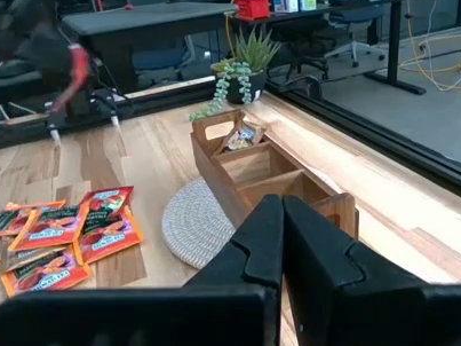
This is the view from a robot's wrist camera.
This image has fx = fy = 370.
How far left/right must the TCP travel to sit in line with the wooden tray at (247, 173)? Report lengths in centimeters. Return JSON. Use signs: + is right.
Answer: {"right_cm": -1.6}
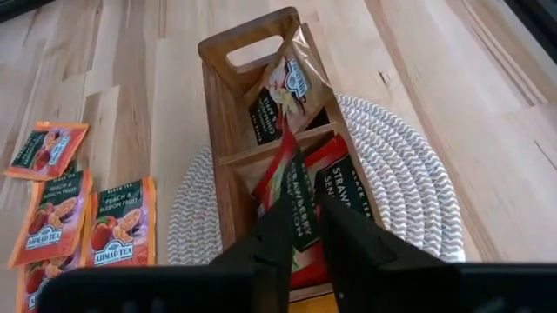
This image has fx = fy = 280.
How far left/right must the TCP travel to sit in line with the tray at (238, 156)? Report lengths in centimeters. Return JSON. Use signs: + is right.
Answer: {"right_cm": -3.7}
